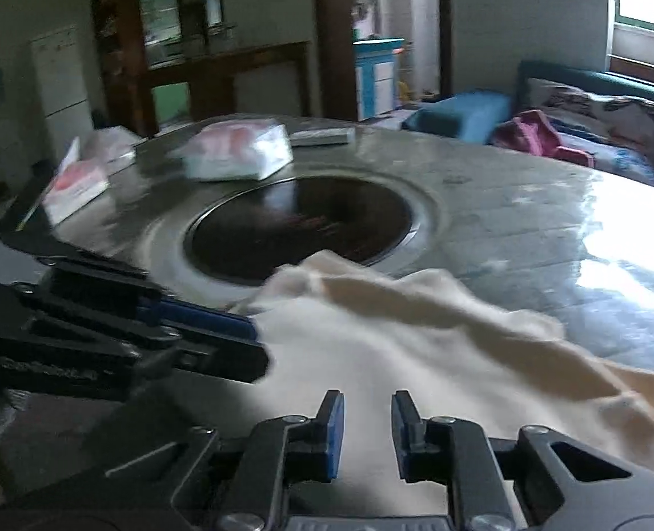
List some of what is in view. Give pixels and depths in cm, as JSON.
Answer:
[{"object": "table", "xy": [652, 268], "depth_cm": 30.5}, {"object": "cream garment", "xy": [452, 354], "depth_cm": 23.0}]

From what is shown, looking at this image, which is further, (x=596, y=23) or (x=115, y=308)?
(x=596, y=23)

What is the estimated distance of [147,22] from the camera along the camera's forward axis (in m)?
3.724

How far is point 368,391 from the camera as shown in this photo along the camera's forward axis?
208 mm

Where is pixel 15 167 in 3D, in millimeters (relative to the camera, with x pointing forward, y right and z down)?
(3433, -3223, -1067)

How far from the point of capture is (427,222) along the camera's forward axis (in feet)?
1.336

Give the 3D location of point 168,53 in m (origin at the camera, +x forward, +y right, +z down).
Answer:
(4.057, -1.778, -2.346)

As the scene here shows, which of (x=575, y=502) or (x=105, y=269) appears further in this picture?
(x=105, y=269)

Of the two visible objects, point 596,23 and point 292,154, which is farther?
point 596,23

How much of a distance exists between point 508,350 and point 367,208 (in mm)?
258

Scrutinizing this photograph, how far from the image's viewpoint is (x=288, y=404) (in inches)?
8.19

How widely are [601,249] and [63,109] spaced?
14.389ft

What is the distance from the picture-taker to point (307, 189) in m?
0.510

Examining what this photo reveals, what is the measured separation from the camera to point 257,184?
54.0 cm

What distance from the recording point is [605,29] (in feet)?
4.577

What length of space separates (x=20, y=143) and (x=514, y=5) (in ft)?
14.465

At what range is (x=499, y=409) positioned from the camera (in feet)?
0.632

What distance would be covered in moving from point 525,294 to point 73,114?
4386mm
